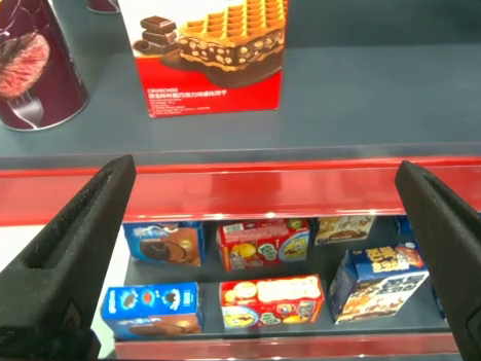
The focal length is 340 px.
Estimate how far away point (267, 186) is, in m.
0.228
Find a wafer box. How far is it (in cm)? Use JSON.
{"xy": [208, 44], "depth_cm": 21.1}
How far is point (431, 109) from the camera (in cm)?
24.8
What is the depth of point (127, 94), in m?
0.268
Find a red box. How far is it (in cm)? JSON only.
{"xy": [266, 301], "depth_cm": 47.5}
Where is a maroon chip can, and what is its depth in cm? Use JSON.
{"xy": [2, 34], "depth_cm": 19.8}
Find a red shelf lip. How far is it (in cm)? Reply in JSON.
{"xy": [337, 186], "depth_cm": 22.9}
